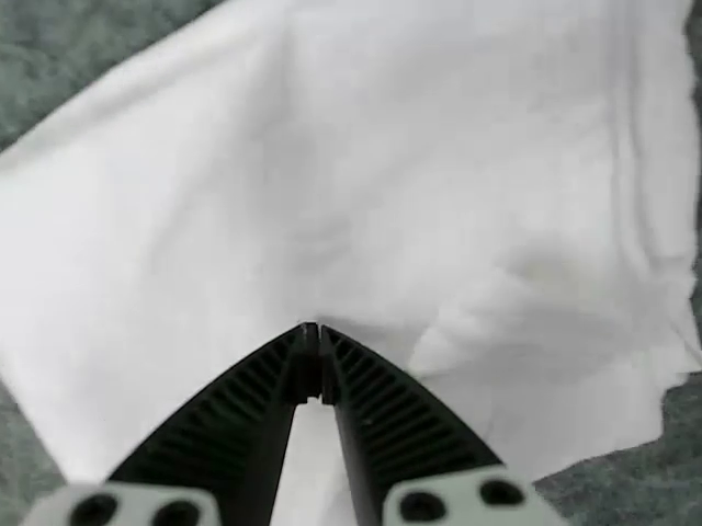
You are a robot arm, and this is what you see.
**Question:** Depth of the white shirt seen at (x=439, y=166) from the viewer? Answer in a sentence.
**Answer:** From where the picture was taken, the white shirt seen at (x=439, y=166) is about 0.13 m away.

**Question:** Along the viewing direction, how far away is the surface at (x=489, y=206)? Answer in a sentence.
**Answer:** Along the camera's viewing axis, the surface at (x=489, y=206) is 0.14 m out.

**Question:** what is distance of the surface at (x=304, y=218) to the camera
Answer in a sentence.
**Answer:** By my estimate, the surface at (x=304, y=218) is 0.14 m from the camera.

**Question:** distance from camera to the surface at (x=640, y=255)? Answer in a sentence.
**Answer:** From where the picture was taken, the surface at (x=640, y=255) is about 0.14 m away.

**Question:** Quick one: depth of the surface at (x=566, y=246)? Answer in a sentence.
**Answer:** Seen from the camera, the surface at (x=566, y=246) lies at a depth of 0.14 m.

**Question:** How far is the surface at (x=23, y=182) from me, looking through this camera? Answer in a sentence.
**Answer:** Along the camera's viewing axis, the surface at (x=23, y=182) is 0.13 m out.

